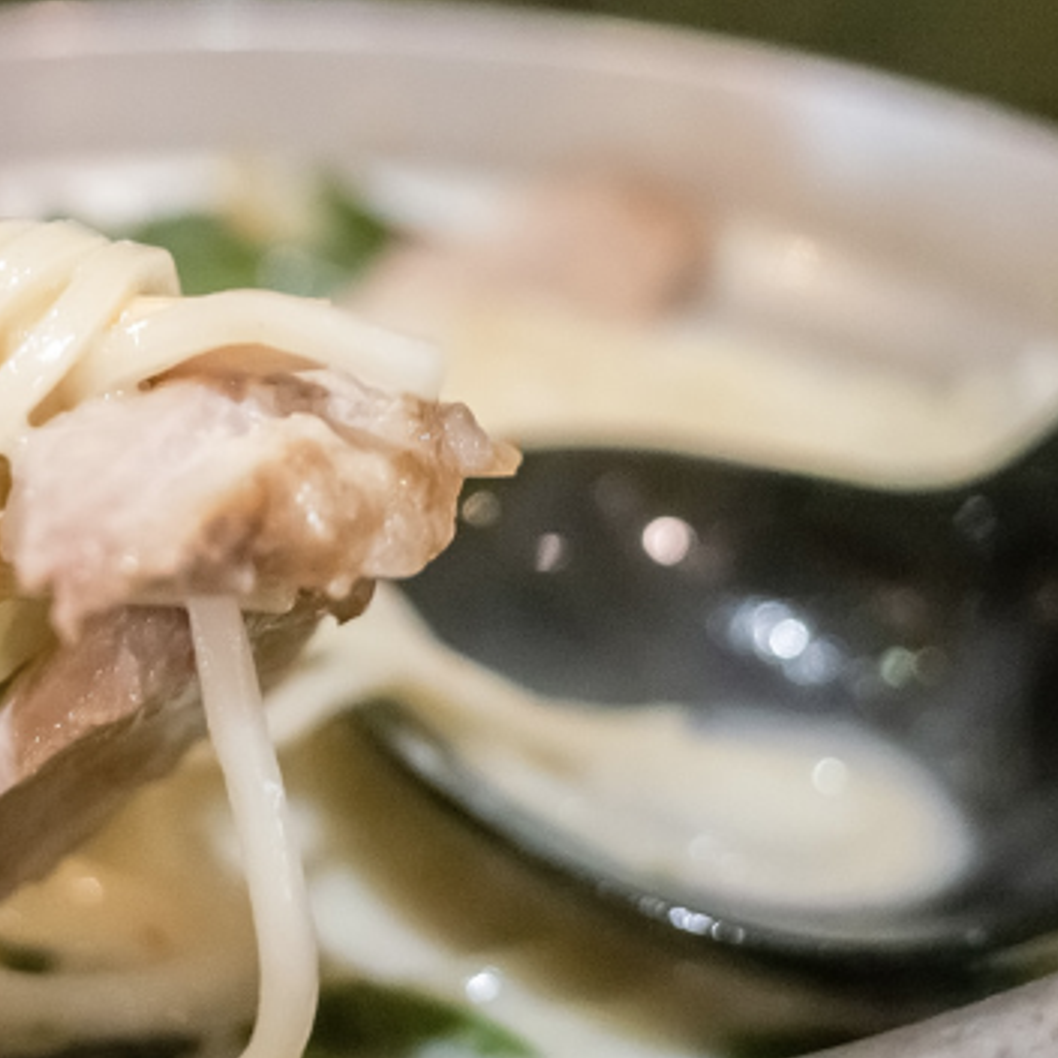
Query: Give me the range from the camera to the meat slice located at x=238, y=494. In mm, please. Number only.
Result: 210
